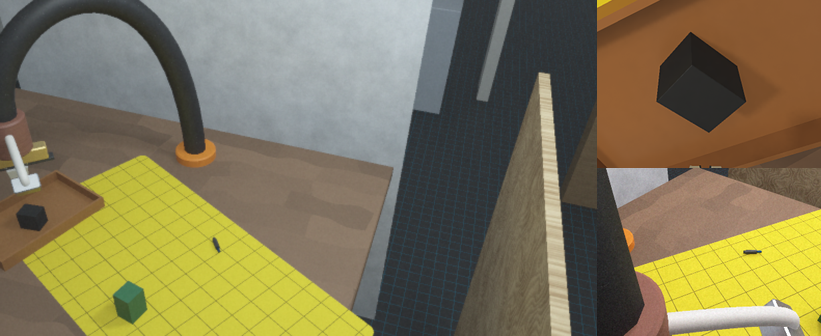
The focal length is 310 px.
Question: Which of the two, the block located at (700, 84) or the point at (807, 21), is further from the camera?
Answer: The point at (807, 21), I'd say.

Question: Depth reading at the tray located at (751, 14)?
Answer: It's 18.3 centimeters away.

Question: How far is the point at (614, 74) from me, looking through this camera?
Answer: 20.0 centimeters from the camera.

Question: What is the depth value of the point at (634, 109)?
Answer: The point at (634, 109) sits about 21.9 centimeters away.

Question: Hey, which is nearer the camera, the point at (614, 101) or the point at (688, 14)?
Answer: That would be the point at (688, 14).

